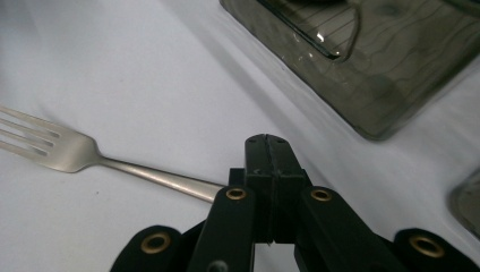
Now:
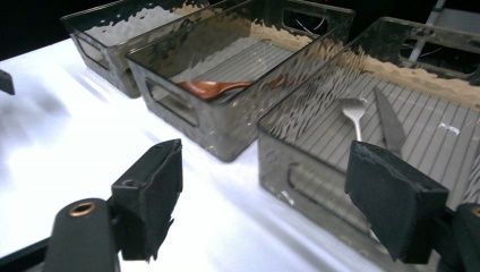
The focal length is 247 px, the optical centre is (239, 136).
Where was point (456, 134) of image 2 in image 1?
out of view
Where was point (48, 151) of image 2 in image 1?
[61, 60]
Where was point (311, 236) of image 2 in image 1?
out of view
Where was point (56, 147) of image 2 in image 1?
[73, 56]
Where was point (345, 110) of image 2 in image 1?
out of view
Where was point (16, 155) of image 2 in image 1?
[18, 60]
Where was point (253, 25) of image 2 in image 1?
out of view
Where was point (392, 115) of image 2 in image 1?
out of view
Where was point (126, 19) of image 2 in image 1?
out of view
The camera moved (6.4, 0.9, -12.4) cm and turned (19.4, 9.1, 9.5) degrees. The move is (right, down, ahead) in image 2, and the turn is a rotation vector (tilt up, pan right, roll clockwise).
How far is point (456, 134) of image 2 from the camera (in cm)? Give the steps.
In image 1: out of view, so can't triangulate
Estimated depth ≈ 26.3 cm
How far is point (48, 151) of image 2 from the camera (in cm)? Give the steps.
In image 1: (61, 60)
Lens distortion: small
With the camera's turn undone = (61, 60) rotated by (-19.4, -9.1, -9.5) degrees = (-5, 178)
Parallax in x = -5 - 48 = -53 px
Pixels from centre = -5 - 239 = -244 px
Depth = (focal length · move right - pixels from centre · move ahead) / parallax = (247 · 6.4 - (-244) · (-12.4)) / (-53) = (1580.8 - 3025.6) / (-53) = -1444.8 / (-53) = 27.3 cm
